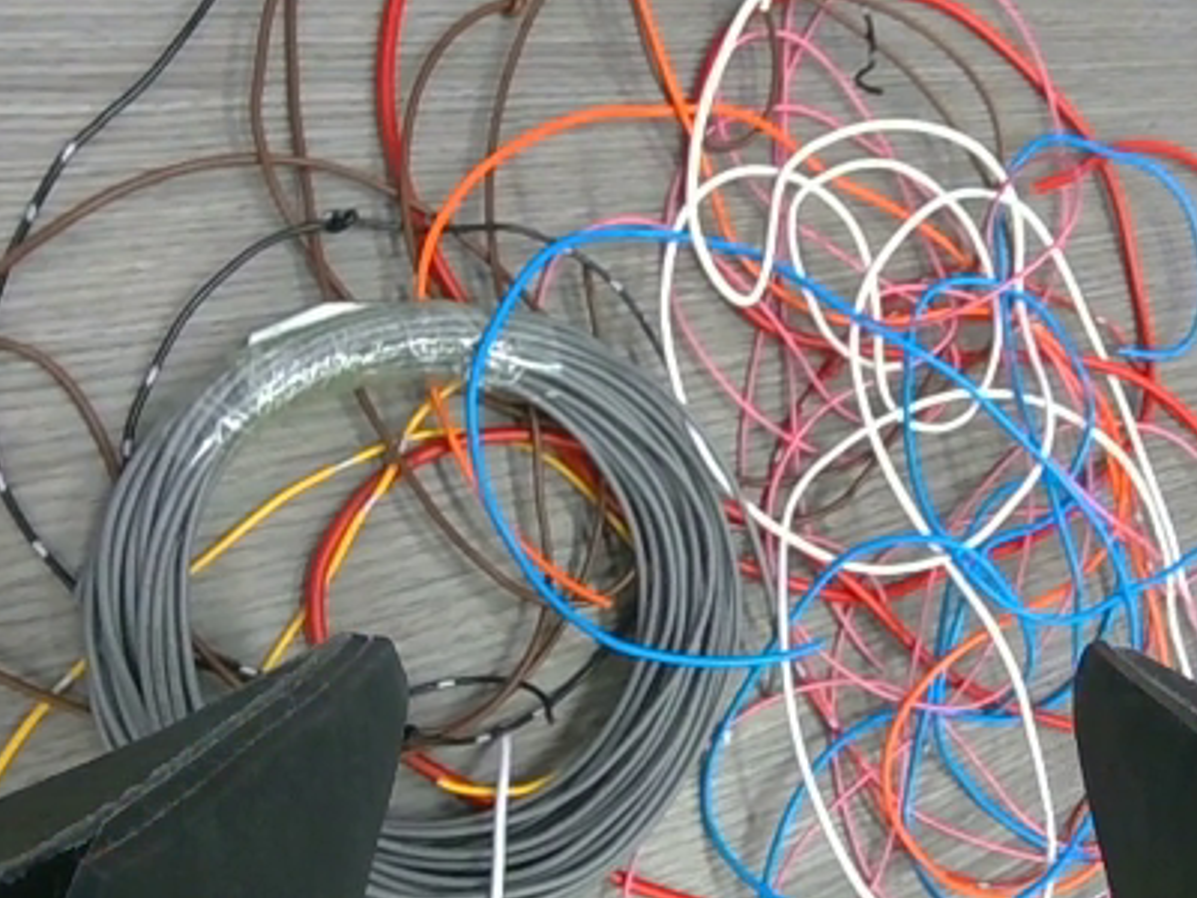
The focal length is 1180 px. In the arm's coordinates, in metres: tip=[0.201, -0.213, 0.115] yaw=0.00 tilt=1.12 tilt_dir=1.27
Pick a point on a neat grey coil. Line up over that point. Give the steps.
Neat grey coil: at (178, 507)
Spot straight below the gripper: (480, 687)
Error right in the picture ≈ -0.057 m
Error up in the picture ≈ 0.028 m
Picture right, in the arm's axes = (cos(yaw), sin(yaw)) = (cos(0.00), sin(0.00)) = (1.000, 0.000)
Picture up, in the arm's axes = (-sin(yaw), cos(yaw)) = (0.000, 1.000)
Move = error right × picture right + error up × picture up = -0.057 × (1.000, 0.000) + 0.028 × (0.000, 1.000) = (-0.057, 0.028) m
New position = tip + move = (0.201, -0.213) + (-0.057, 0.028) = (0.144, -0.185) m
Length of the move = √((-0.057)² + 0.028²) = 0.064 m
Lined up already (within 0.02 m)? 0.064 ≥ 0.02, so no
